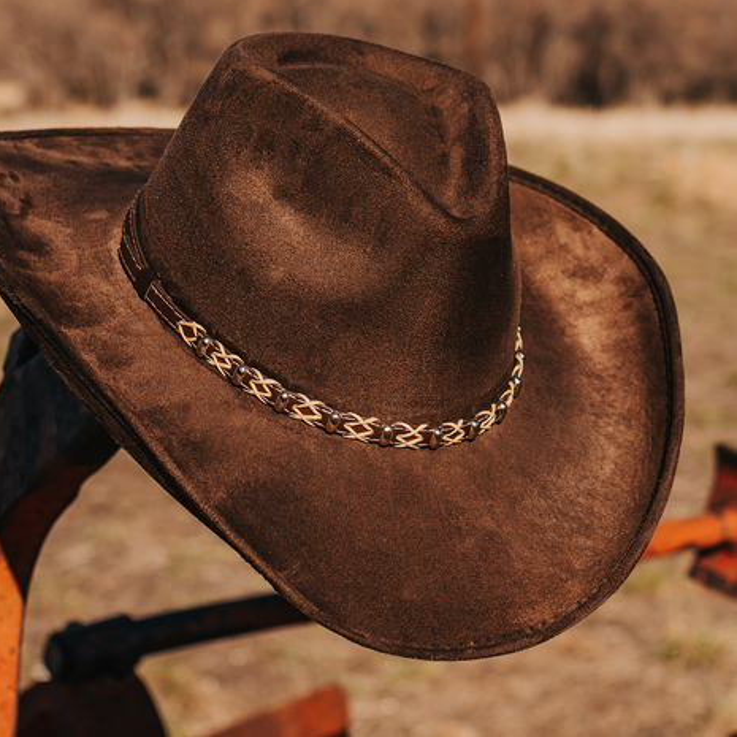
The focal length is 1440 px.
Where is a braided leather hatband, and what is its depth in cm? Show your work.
Pixel: (300, 400)
Edge pixels: (119, 257), (474, 438)
Size in pixels = √((474 - 119)² + (438 - 257)²) = 398 px
Actual size ≈ 17.3 cm
Depth = focal length · actual size / size in pixels = 1440 · 17.3 / 398 = 62.6 cm
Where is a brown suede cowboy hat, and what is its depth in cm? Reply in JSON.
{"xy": [351, 338], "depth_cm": 61.9}
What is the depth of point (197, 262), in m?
0.63
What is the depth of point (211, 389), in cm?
61.9
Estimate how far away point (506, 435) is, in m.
0.67
